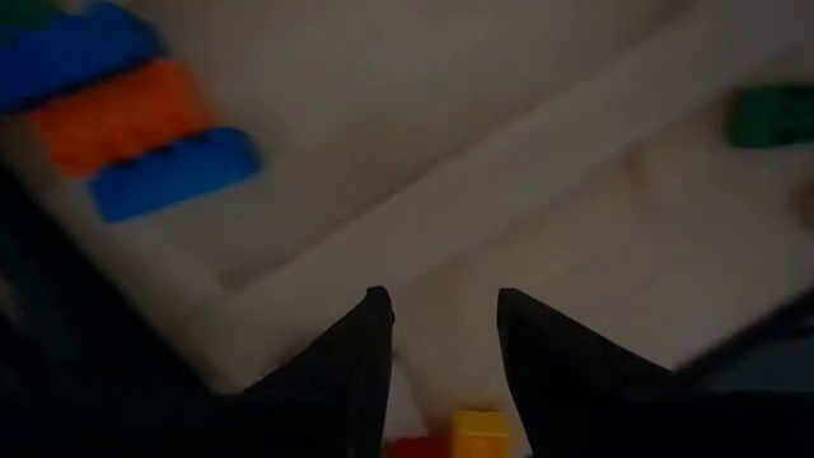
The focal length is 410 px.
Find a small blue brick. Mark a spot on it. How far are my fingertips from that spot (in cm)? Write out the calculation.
Where the fingertips would meet: pixel (447, 304), depth ≈ 11.0 cm
Small blue brick: pixel (210, 160), depth ≈ 17.4 cm
Forward = object depth − fingertip depth = 17.4 − 11.0 = 6.4 cm
Right of the fingertips ≈ -9.5 cm
Down from the fingertips ≈ -5.0 cm
Total distance = √(forward² + right² + down²) = √(6.4² + (-9.5)² + (-5.0)²) = 12.5 cm
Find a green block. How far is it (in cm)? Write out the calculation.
Position in the image: (772, 108)
Edge pixels: (771, 87), (771, 148)
Size in the image = 148 − 87 = 61 px
True size ≈ 3.1 cm
Distance from the camera = focal length × true size / size in the image = 410 × 3.1 / 61 = 20.8 cm
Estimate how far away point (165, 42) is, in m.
0.188
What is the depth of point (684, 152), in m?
0.233
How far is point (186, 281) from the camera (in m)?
0.218
